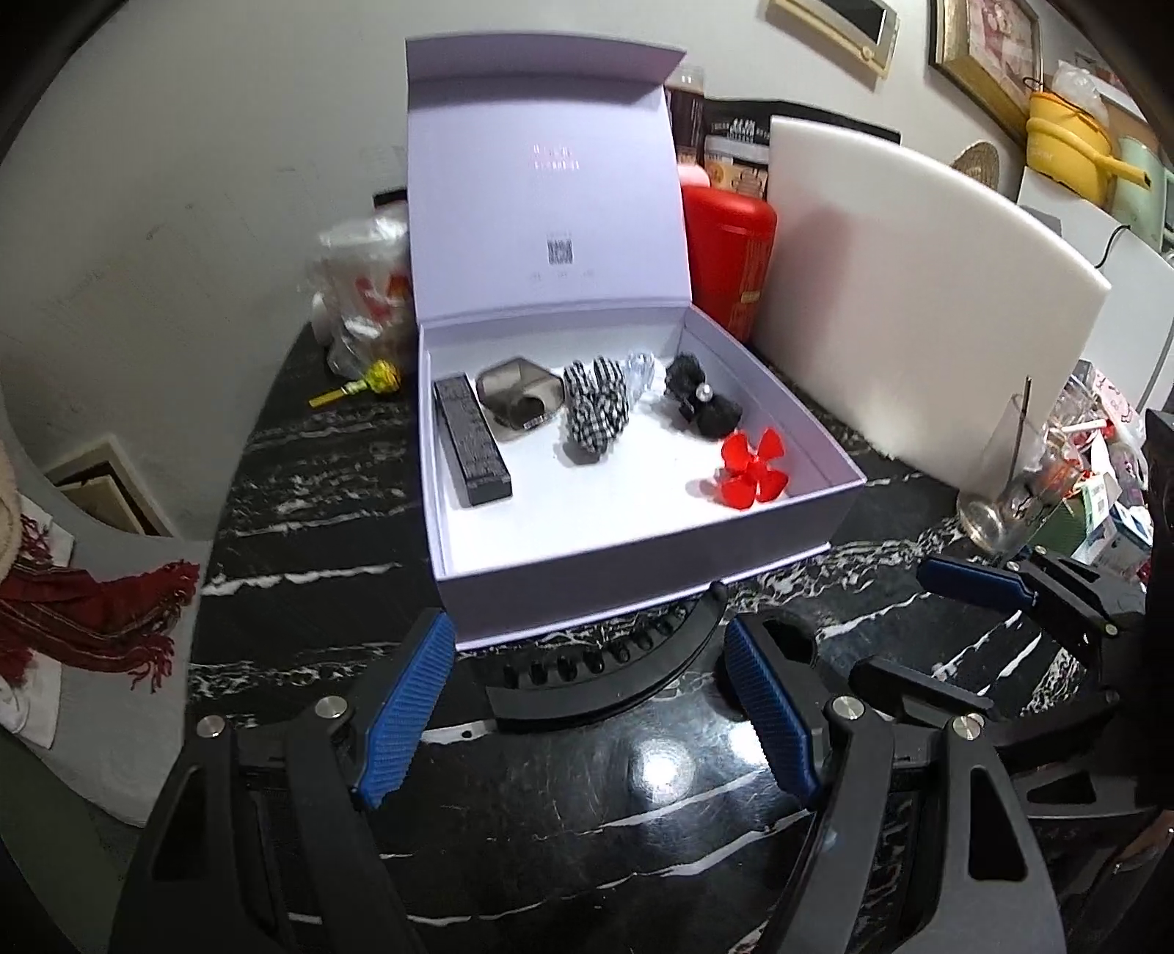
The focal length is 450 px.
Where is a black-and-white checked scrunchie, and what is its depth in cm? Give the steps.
Position in the image: (596, 395)
Endpoints: (567, 410), (628, 402)
Span in pixels = √((628 − 567)² + (410 − 402)²) = 62 px
True span ≈ 4.1 cm
Depth = focal length × true span / span in pixels = 450 × 4.1 / 62 = 29.8 cm
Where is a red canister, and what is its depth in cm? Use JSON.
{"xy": [727, 227], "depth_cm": 31.3}
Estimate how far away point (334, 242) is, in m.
0.254
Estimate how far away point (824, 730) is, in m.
0.067
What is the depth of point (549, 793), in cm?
15.5
